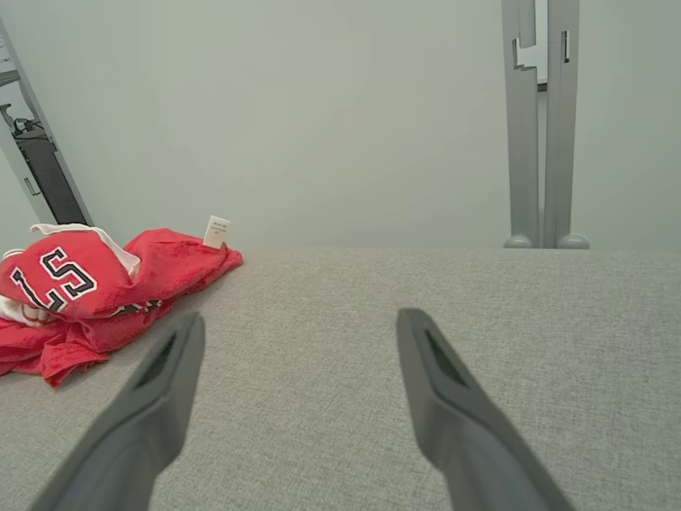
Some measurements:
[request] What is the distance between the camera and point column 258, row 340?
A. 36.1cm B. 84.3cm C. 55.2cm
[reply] A
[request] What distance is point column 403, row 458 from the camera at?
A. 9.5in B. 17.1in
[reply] A
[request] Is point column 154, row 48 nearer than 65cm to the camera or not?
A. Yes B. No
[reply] B
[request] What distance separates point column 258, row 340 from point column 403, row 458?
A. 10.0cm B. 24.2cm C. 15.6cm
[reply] C
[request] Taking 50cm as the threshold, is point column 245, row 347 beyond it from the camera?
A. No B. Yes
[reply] A
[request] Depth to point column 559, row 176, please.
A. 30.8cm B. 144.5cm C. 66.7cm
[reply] C
